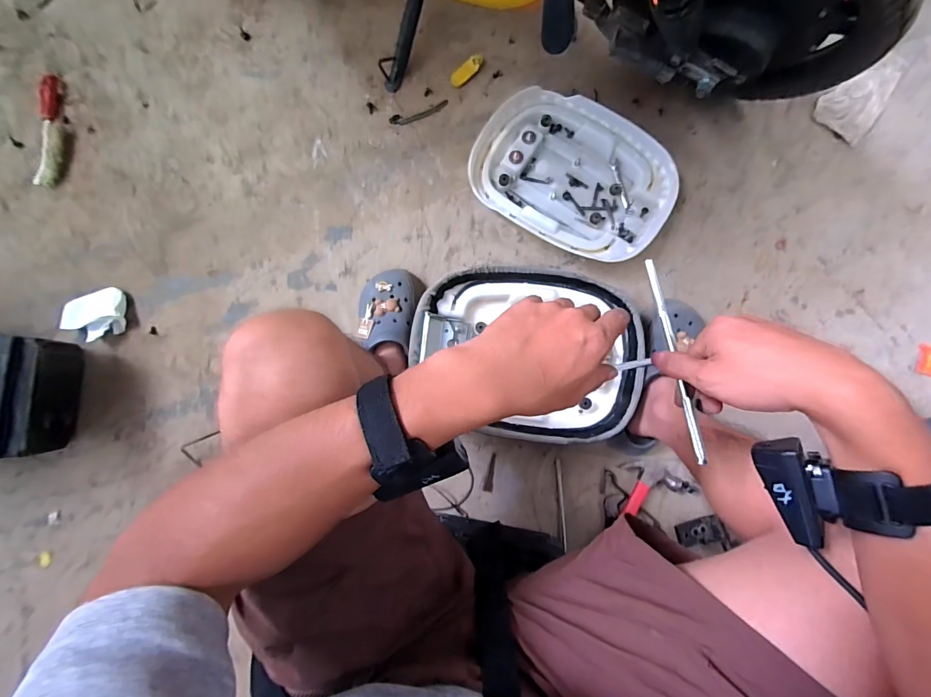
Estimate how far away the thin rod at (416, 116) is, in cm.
79.4
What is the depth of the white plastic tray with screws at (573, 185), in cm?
74.0
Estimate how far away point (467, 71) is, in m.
0.779
